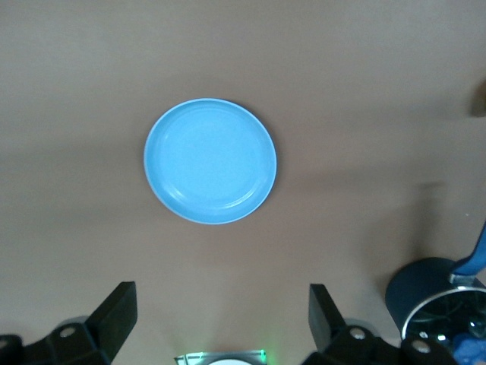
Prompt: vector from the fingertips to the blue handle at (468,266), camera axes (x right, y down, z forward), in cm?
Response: (34.4, 6.4, 27.1)

